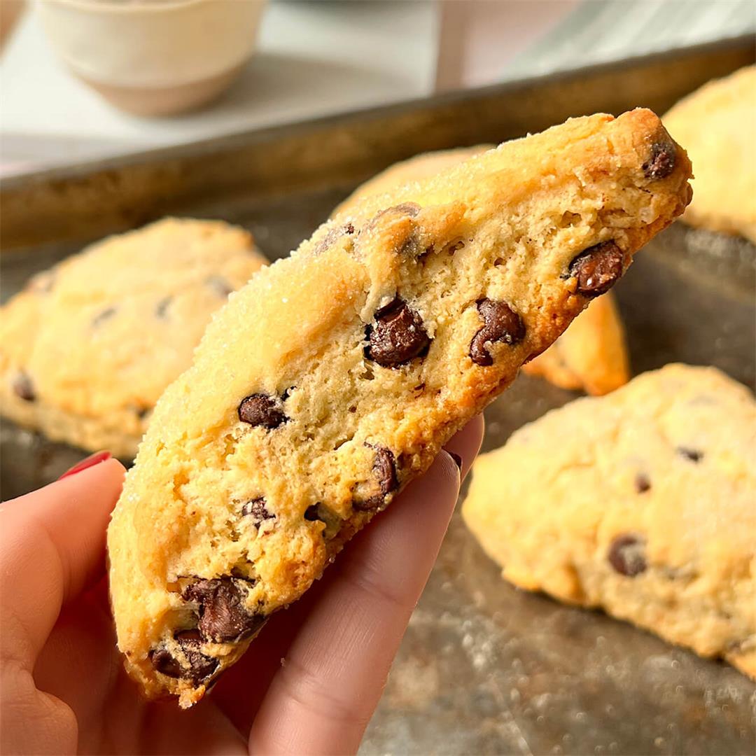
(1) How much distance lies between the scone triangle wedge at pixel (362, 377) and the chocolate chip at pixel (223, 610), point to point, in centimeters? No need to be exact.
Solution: 4 cm
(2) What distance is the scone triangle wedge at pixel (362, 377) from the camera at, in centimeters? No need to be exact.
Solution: About 18 cm.
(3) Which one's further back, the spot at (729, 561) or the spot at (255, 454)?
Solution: My answer is the spot at (729, 561).
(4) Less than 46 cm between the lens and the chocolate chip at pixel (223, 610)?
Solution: yes
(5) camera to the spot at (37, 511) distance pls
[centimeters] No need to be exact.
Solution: The camera is 20 cm from the spot at (37, 511).
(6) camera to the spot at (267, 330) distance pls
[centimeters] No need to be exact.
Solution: I'd estimate 18 cm.
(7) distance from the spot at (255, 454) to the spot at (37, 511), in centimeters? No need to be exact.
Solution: It's about 4 cm.
